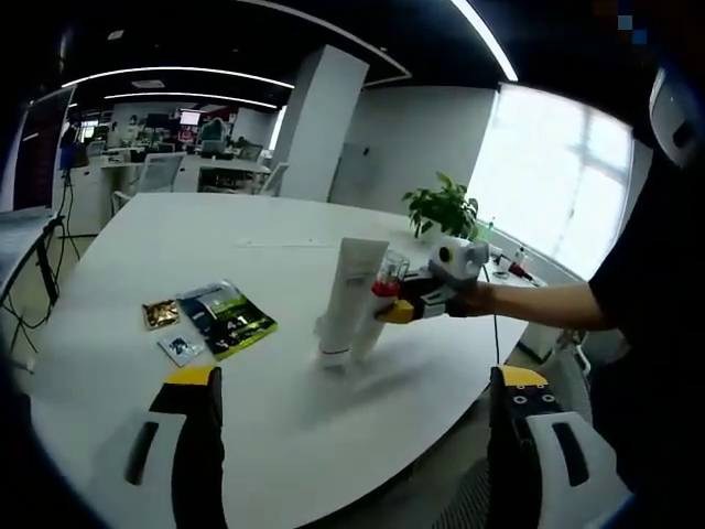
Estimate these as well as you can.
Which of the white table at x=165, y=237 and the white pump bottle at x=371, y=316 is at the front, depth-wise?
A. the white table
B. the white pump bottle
B. the white pump bottle
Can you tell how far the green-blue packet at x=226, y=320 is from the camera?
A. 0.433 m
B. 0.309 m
B. 0.309 m
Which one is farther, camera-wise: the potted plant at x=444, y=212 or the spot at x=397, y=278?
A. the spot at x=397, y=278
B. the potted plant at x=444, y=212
B. the potted plant at x=444, y=212
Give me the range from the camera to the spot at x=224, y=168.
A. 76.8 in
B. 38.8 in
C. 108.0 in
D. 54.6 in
A. 76.8 in
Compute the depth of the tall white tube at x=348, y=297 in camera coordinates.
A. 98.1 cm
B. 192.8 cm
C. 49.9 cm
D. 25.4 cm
D. 25.4 cm
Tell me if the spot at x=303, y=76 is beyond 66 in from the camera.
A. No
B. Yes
B. Yes
